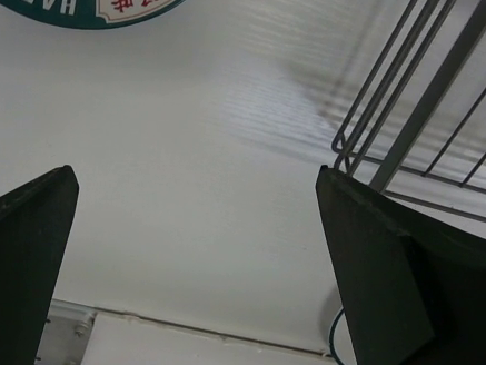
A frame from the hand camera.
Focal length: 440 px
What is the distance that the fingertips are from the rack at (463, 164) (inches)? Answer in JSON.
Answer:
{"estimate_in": 9.8}
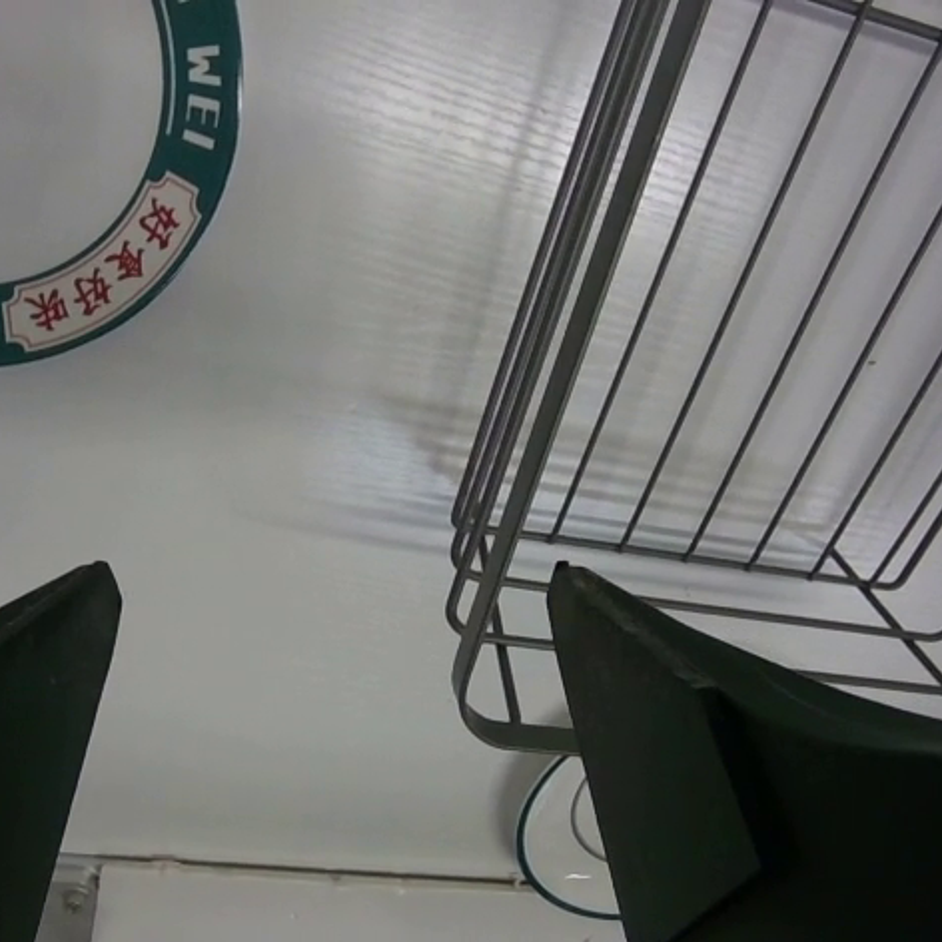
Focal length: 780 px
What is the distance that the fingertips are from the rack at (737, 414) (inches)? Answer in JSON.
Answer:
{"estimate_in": 8.9}
